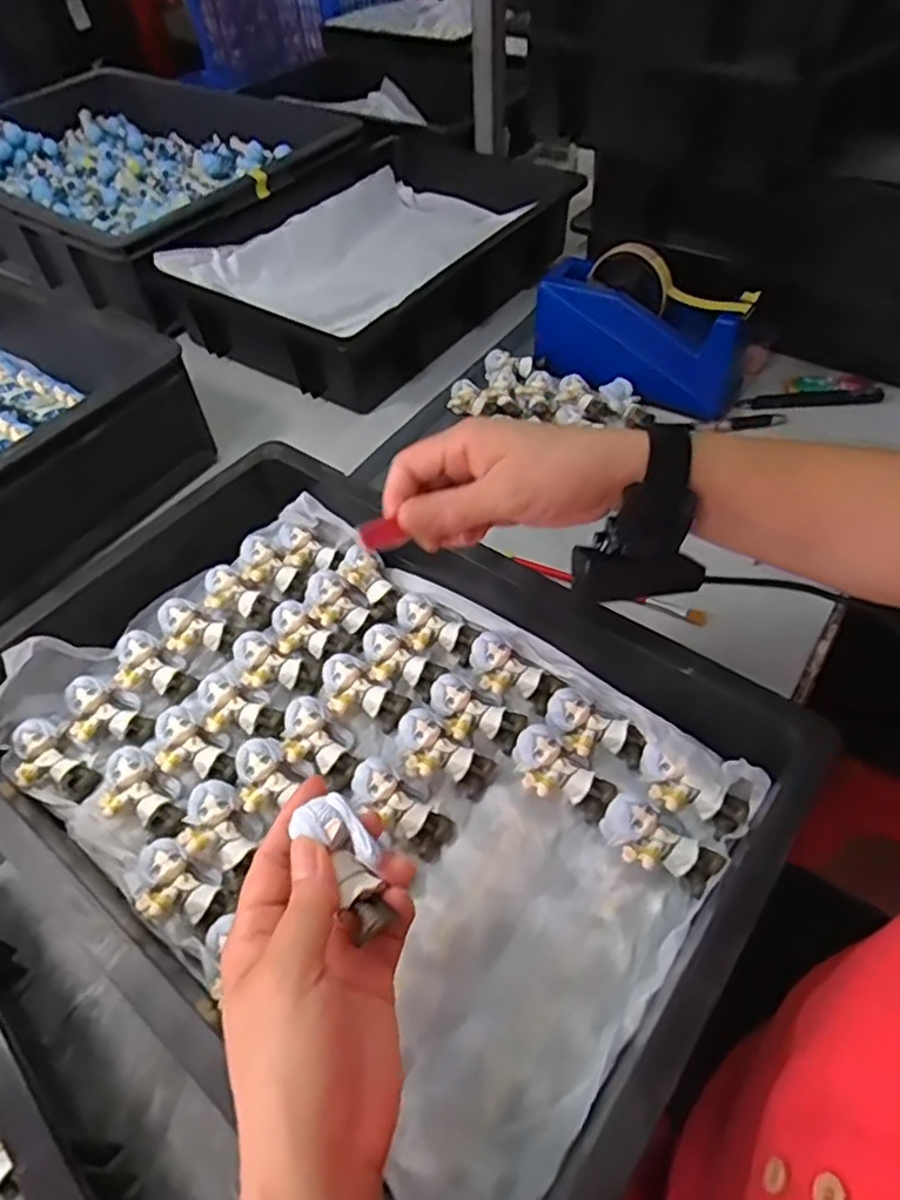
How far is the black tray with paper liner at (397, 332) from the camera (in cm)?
82.2
